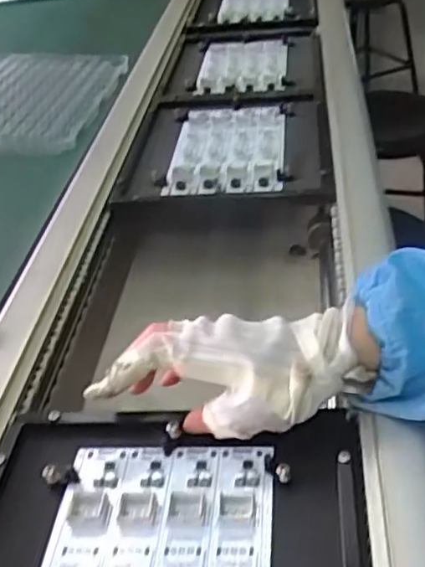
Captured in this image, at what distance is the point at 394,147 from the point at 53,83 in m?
0.70

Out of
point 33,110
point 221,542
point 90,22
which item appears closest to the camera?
point 221,542

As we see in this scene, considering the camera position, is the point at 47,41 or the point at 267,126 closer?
the point at 267,126

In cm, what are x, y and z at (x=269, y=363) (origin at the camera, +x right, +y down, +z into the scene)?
(3.6, 4.9, 38.7)

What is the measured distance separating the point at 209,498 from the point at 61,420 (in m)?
0.12

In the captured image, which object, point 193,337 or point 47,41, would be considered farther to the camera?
point 47,41

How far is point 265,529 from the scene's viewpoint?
37.0 centimetres

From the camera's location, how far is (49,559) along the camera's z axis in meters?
0.37

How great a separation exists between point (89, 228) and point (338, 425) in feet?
1.10

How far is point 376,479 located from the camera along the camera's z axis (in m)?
0.38

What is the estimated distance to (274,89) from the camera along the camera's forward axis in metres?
0.85

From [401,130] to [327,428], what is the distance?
1100 millimetres

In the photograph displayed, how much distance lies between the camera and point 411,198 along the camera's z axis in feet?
5.40

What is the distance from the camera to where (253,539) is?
36.6 cm

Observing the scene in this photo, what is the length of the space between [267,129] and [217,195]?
16.1cm

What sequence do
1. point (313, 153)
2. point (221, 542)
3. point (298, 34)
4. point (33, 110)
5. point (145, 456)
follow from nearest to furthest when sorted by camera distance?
point (221, 542) → point (145, 456) → point (313, 153) → point (33, 110) → point (298, 34)

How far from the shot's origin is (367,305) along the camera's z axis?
1.312ft

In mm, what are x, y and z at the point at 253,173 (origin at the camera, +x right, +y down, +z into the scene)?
(45, -118, 673)

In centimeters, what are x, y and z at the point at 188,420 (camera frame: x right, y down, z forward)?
(-1.5, 9.0, 42.3)

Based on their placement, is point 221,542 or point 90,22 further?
point 90,22

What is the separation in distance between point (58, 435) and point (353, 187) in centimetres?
36.4

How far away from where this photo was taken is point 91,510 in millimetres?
392

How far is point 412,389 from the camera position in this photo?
0.40m
